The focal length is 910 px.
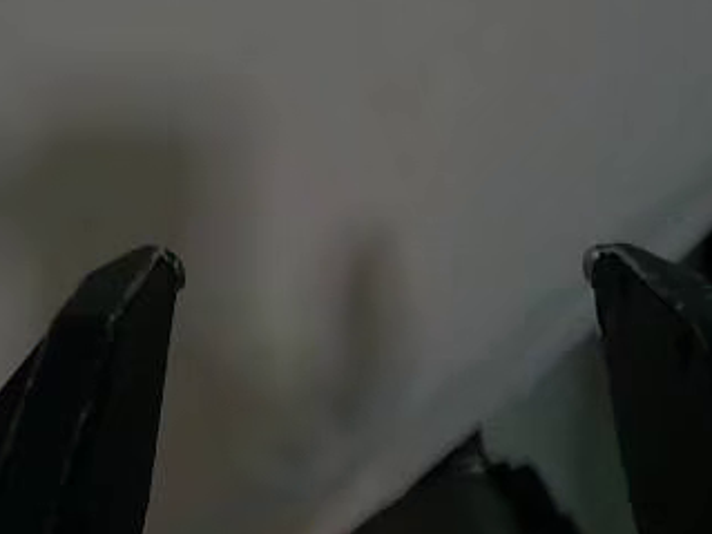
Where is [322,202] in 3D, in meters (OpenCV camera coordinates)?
(-0.008, -0.016, 0.225)

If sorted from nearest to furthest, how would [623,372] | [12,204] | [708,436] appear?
[708,436] → [623,372] → [12,204]

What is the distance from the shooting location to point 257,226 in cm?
22.4

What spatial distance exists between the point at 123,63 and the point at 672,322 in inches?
6.63

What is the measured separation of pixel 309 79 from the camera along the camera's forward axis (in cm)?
22.5

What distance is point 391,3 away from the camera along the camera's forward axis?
227 mm

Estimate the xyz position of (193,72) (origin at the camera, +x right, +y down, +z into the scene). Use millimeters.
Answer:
(-41, -48, 223)

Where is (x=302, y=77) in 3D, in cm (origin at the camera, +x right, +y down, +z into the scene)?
(-1.3, -4.7, 22.5)

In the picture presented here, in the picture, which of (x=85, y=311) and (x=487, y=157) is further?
(x=487, y=157)

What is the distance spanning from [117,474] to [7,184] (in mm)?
156

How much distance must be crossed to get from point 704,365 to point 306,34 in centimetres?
16.3

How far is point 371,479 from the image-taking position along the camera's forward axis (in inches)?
9.27

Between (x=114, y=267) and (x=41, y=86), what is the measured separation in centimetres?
13.9

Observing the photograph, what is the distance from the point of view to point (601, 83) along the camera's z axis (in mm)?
232

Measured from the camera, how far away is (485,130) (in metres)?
0.229

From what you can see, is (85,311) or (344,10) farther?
(344,10)

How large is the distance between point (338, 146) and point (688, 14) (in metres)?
0.098

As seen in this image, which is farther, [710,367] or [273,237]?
[273,237]

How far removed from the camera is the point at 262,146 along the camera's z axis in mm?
224

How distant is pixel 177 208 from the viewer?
0.733 ft

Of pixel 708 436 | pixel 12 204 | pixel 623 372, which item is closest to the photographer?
pixel 708 436

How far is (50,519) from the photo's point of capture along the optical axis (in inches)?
2.68
